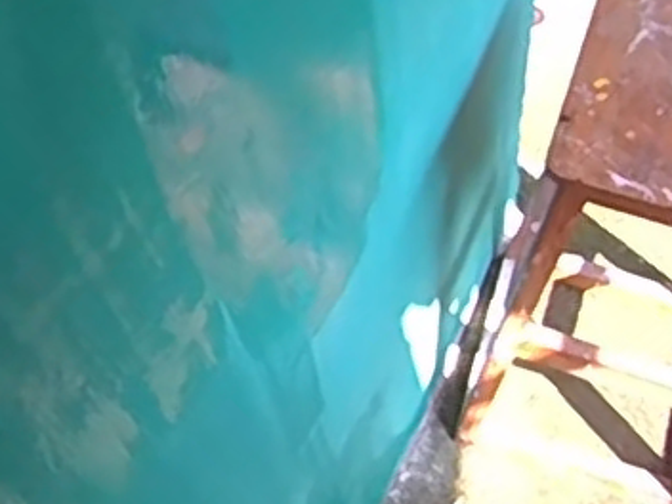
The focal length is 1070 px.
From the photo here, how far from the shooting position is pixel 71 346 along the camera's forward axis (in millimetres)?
606

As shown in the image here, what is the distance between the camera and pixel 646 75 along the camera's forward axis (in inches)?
42.61

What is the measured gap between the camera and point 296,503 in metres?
1.166

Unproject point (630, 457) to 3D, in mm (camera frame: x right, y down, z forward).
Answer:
(459, 320, 1630)

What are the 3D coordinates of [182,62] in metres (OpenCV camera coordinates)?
(-0.086, -0.107, 0.613)

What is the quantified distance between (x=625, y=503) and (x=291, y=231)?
0.966 meters

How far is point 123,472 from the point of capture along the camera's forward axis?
72.0 cm

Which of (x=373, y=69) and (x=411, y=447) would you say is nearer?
(x=373, y=69)

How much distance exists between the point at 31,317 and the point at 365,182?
463mm

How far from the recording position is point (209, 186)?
0.691 m

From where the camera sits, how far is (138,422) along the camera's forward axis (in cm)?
72.2

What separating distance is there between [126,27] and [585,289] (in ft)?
4.331

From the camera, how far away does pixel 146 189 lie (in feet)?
2.010

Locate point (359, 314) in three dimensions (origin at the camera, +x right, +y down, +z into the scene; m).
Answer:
(0.026, 0.066, 1.146)

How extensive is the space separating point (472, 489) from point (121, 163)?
116.1 centimetres

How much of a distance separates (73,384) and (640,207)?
618 millimetres

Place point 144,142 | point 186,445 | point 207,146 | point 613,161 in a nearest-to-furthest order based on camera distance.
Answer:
point 144,142
point 207,146
point 186,445
point 613,161

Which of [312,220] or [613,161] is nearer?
[312,220]

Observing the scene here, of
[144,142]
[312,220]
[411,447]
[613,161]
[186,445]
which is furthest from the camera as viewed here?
[411,447]

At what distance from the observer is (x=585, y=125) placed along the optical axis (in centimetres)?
104.6

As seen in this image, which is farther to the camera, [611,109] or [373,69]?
[611,109]

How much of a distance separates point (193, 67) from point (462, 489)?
3.728ft

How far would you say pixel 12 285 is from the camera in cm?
53.7
